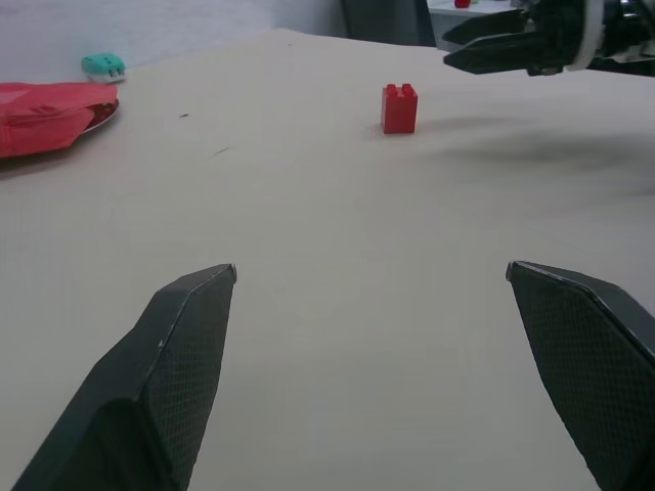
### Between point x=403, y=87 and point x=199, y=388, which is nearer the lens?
point x=199, y=388

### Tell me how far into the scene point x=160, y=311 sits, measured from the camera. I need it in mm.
68

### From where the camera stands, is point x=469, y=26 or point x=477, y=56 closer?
point x=477, y=56

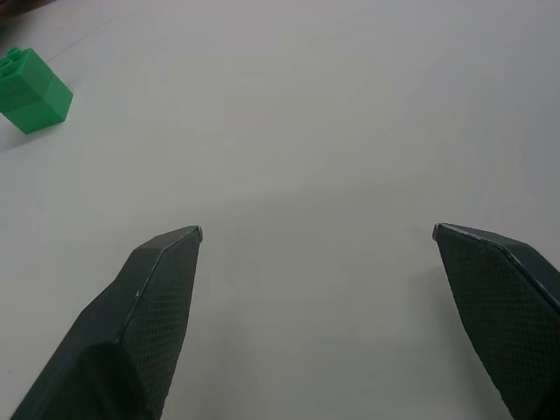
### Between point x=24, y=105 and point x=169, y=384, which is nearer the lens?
point x=169, y=384

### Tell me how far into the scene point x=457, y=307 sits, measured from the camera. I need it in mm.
86

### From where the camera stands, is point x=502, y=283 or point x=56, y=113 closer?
point x=502, y=283

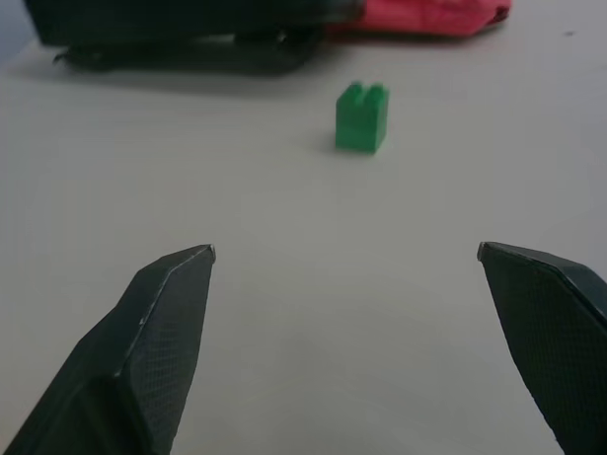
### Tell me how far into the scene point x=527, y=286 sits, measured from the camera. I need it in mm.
80

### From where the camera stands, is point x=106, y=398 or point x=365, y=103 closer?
point x=106, y=398

